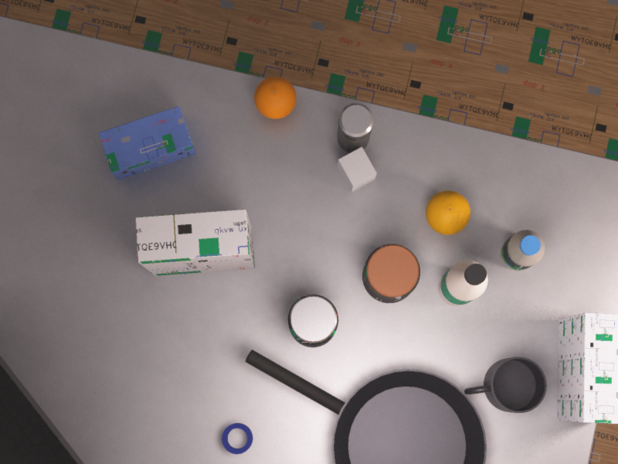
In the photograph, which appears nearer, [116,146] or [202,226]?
[202,226]

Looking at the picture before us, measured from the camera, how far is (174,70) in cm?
200.8

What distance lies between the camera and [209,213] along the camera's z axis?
1759 millimetres

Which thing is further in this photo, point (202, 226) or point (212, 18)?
point (212, 18)

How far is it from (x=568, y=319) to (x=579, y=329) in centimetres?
7.9

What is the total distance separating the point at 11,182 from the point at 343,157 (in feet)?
1.783

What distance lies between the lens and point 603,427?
2728 mm

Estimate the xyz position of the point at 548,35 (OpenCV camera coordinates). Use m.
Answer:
(0.559, -0.460, 2.847)

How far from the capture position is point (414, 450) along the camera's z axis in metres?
1.923

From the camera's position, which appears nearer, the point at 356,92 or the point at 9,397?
the point at 9,397

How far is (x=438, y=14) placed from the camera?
9.360 feet

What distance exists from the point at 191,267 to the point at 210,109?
0.284m

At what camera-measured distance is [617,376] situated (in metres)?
1.755

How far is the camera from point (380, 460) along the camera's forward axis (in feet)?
6.303

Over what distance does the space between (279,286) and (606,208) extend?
54.7cm

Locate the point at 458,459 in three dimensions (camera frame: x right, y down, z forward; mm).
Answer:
(236, 359, 1921)

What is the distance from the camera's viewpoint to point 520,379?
6.359 feet
